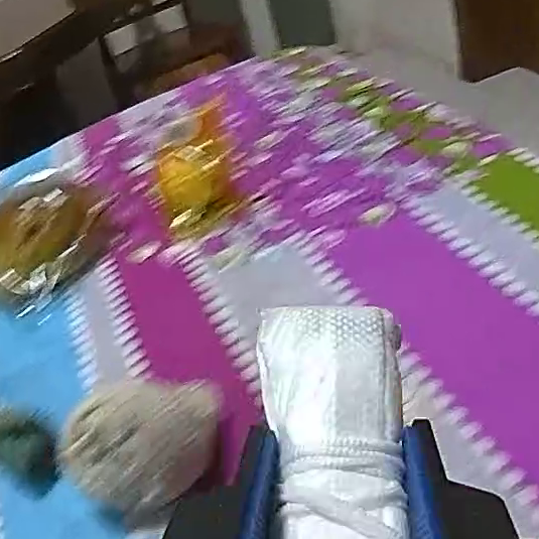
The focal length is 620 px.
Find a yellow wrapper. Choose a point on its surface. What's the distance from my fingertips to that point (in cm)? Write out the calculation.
Where the fingertips would meet: at (344, 462), depth ≈ 13.1 cm
Yellow wrapper: at (191, 181), depth ≈ 37.6 cm
Ahead = object depth - fingertip depth = 37.6 - 13.1 = 24.5 cm
Right of the fingertips ≈ -9.6 cm
Down from the fingertips ≈ -10.9 cm
Straight-line distance = √(ahead² + right² + down²) = √(24.5² + (-9.6)² + (-10.9)²) = 28.5 cm
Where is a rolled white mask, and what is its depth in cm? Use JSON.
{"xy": [338, 438], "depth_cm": 11.5}
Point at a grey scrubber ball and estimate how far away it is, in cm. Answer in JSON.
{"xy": [141, 438], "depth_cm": 21.3}
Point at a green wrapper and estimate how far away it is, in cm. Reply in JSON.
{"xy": [5, 433], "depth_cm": 24.7}
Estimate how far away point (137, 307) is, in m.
0.332
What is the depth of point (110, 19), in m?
1.223
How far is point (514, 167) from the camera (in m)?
0.365
